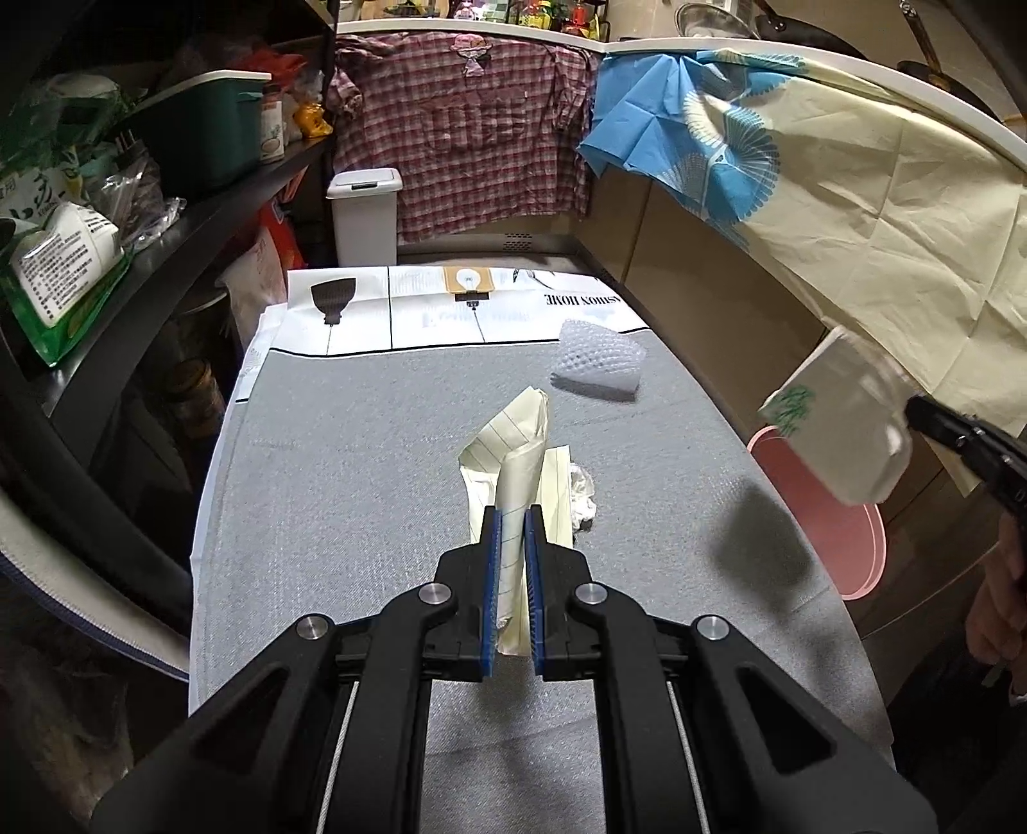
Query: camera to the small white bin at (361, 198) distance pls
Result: 32.0 in.
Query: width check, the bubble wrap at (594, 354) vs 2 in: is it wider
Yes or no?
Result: Yes.
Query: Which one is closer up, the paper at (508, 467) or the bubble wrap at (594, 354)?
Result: The paper.
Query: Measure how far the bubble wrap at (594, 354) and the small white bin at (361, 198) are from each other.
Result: 31.6 in.
